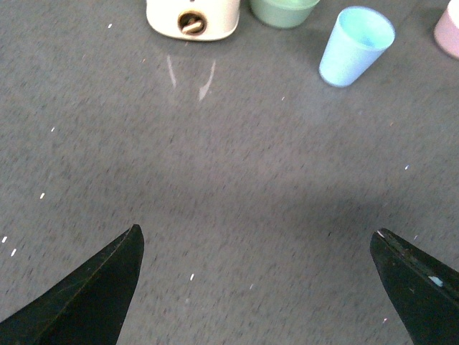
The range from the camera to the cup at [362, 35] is 39.4 centimetres.
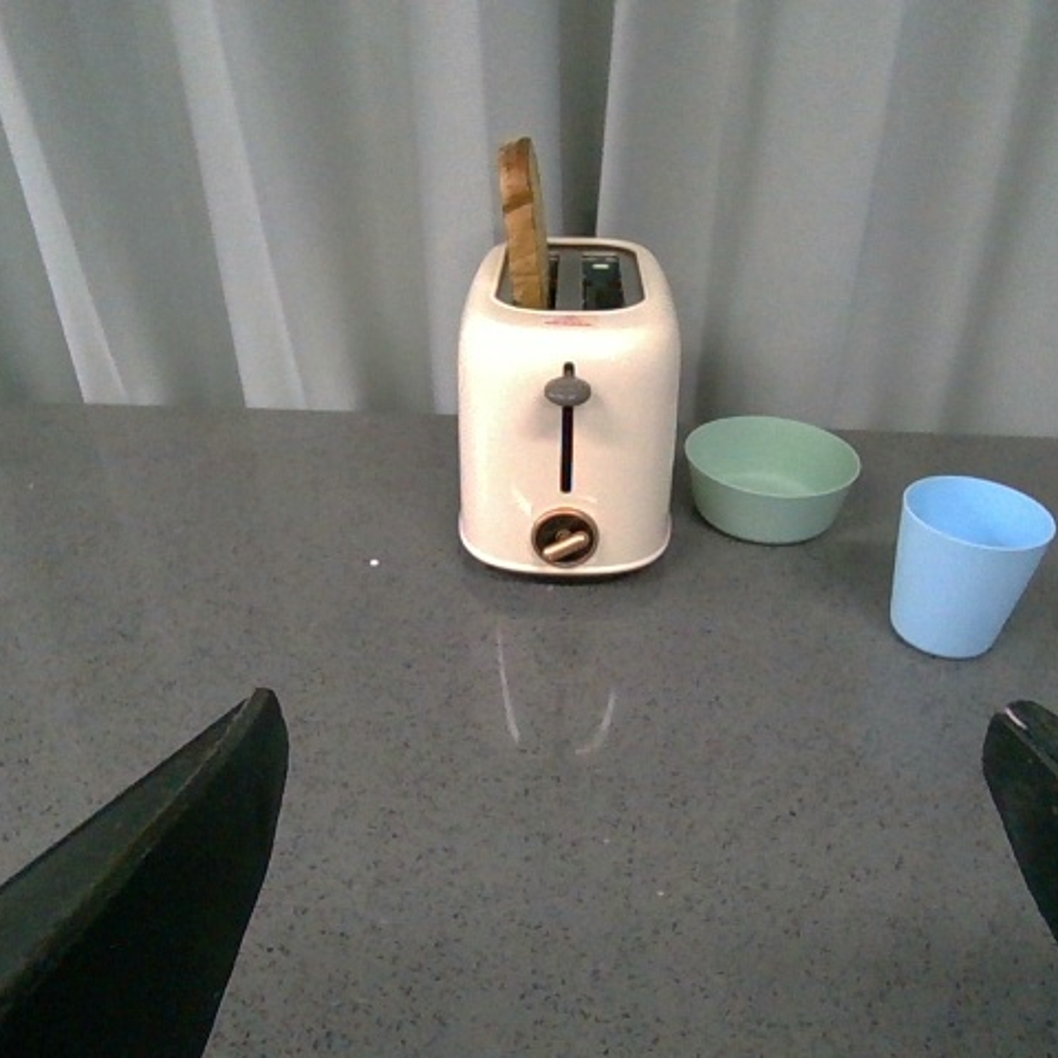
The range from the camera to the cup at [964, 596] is 47.3 centimetres.
